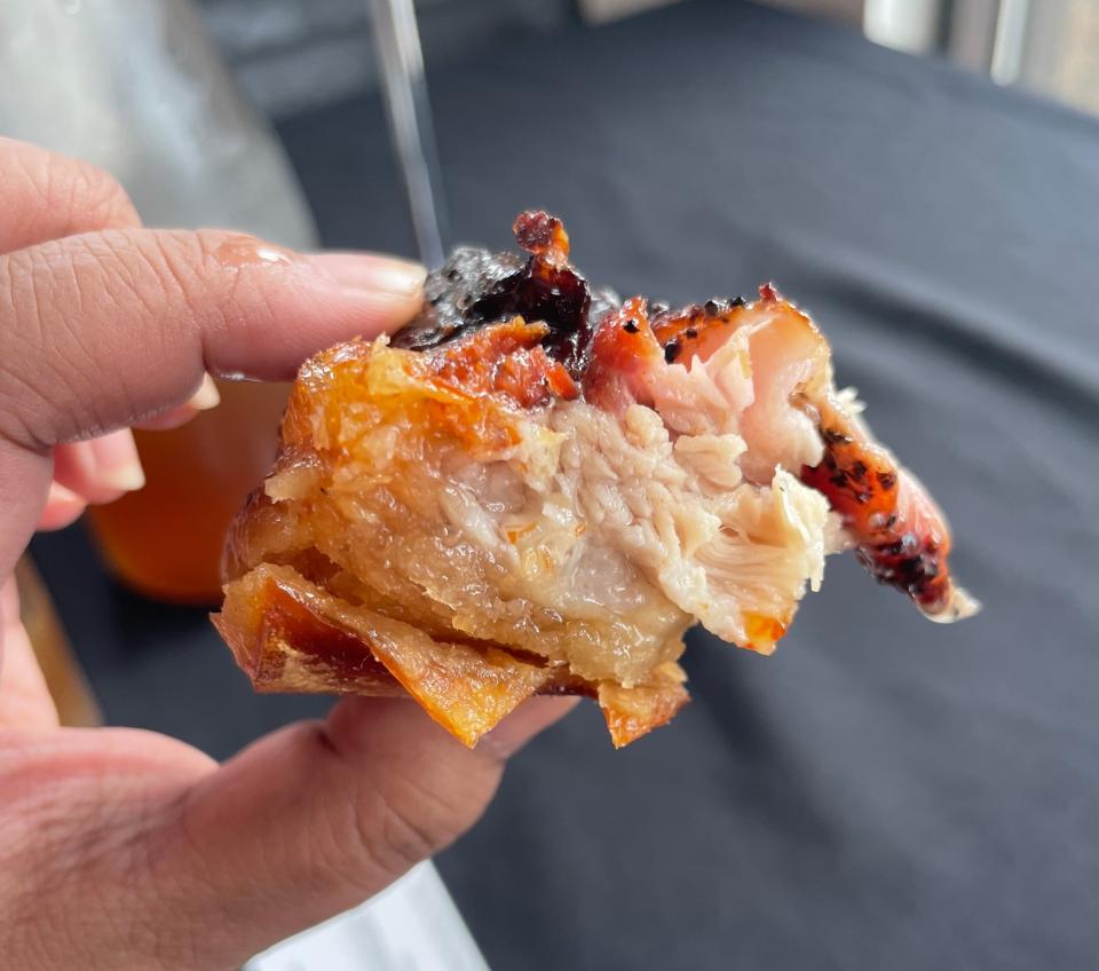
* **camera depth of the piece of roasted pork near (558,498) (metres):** 0.20
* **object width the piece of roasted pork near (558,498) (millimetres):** 80
